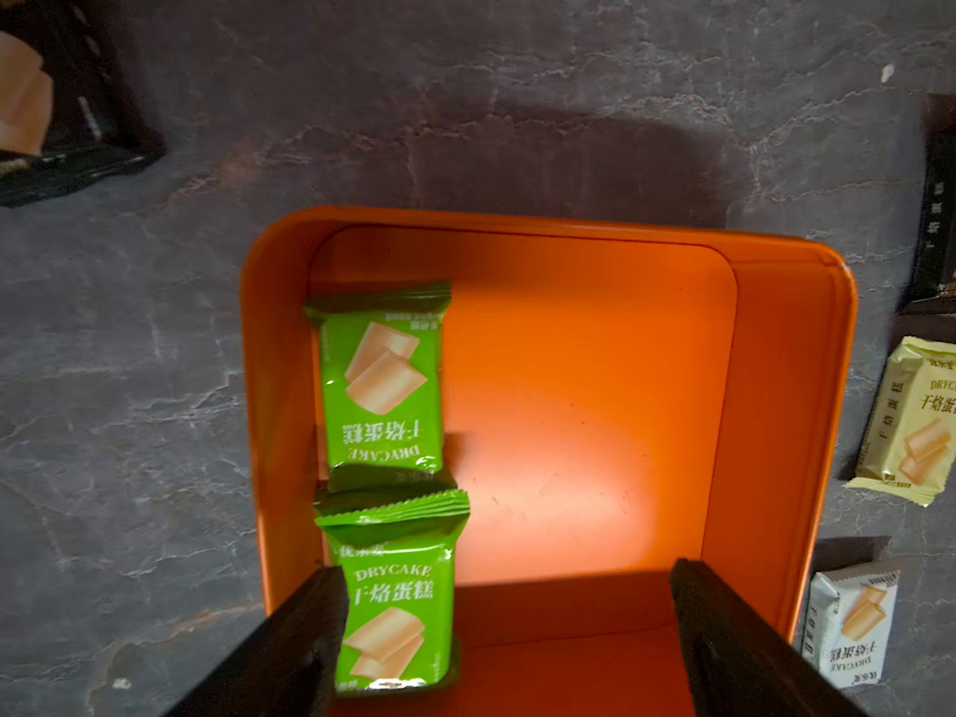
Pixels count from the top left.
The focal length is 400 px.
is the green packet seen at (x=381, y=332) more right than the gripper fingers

No.

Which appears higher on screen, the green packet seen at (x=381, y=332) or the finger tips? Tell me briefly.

The green packet seen at (x=381, y=332) is higher in the picture.

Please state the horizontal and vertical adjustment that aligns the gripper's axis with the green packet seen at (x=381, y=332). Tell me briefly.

You'd move 4.8 cm left and 2.8 cm up.

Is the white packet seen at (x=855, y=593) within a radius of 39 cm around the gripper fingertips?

Yes.

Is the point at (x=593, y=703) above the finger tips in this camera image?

No.

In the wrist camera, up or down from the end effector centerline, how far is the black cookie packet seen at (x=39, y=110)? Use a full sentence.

The gripper's vertical error to the black cookie packet seen at (x=39, y=110), expressed in its own frame, is 9.5 cm up.

